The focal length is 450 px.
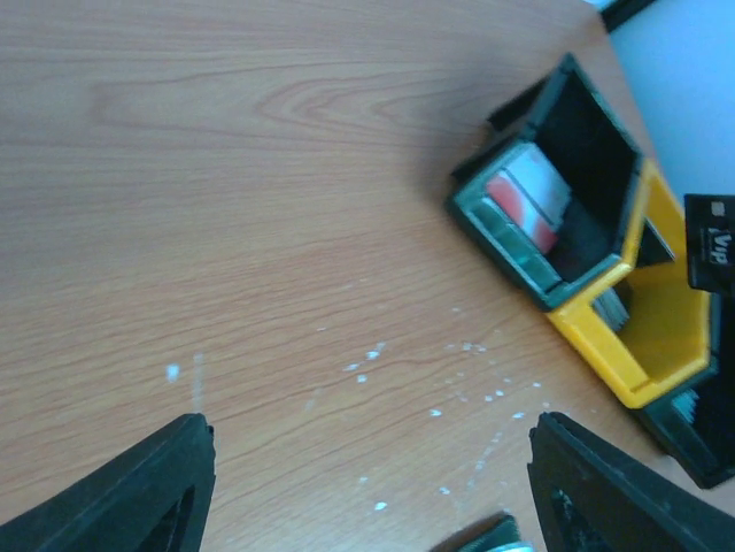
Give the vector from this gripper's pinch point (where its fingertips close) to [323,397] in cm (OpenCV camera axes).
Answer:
(-2.4, 3.2, 15.6)

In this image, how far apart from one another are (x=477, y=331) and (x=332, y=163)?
0.160 meters

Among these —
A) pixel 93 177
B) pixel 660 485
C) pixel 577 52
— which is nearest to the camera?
pixel 660 485

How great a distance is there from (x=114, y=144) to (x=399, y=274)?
0.600ft

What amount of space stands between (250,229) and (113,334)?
8.9 cm

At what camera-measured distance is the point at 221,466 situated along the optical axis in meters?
0.212

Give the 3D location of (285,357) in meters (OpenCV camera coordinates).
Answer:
(-0.043, 0.043, 0.245)

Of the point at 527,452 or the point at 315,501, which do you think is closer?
the point at 315,501

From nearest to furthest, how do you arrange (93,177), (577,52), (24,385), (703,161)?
(24,385)
(93,177)
(577,52)
(703,161)

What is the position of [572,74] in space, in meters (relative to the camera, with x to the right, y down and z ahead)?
(0.170, -0.166, 0.363)

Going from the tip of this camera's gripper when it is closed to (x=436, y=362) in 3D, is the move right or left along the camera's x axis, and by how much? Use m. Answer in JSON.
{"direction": "right", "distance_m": 0.048}

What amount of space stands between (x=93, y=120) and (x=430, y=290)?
22.4cm

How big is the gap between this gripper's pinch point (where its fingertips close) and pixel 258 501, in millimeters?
153

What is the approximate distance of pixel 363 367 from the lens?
271 millimetres

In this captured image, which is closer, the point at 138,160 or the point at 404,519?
the point at 138,160

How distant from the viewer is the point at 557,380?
370 mm

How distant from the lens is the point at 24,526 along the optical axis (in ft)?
0.179

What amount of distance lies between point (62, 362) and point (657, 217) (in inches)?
18.77

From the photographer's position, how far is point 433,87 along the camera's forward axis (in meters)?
0.386

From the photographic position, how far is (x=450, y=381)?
0.305m

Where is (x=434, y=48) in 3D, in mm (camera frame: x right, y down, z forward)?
(64, -206, 404)

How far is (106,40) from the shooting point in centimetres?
23.9

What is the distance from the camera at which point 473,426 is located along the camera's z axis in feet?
1.004

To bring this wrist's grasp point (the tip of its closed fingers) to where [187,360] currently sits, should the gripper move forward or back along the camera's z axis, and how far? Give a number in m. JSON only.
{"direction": "forward", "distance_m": 0.122}

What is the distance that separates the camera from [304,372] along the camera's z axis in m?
0.249

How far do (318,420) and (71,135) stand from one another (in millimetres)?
191

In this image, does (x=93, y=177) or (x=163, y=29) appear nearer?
(x=93, y=177)
